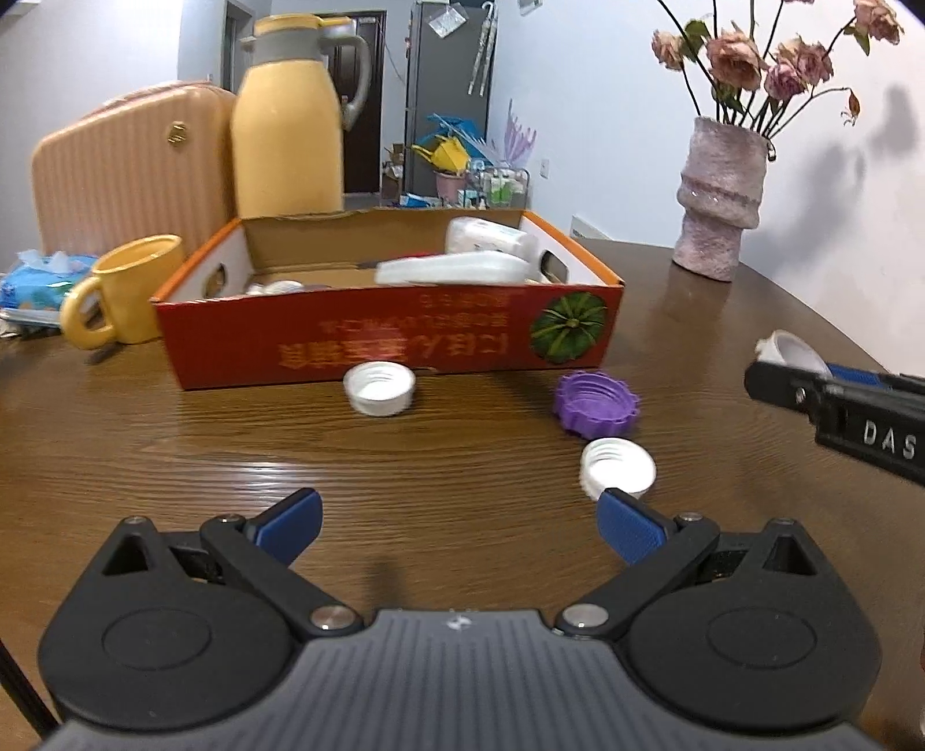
Say which is more distant from the camera: the box located at x=393, y=341 or the peach case located at x=128, y=168.
the peach case
closer to camera: the white cap located at x=379, y=389 or the yellow thermos located at x=289, y=122?
the white cap
How wide does the white cap located at x=379, y=389 measure, in cm? A rough figure will do. Say it as you would aloud.
four centimetres
What's the camera depth reading for the purple cap located at x=597, y=403, in cm? A rough figure will do. Say it as you would aloud.
twenty-six centimetres
Tell me how far into the scene the yellow mug located at x=125, y=289 sits, measured from the camera. Report lengths in cm. A rough figure will do. Say it as you would aloud.
twenty-nine centimetres
